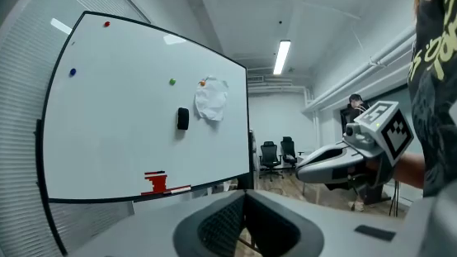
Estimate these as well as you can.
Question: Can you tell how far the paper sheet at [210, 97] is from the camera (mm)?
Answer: 714 mm

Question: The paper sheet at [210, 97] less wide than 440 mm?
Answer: yes

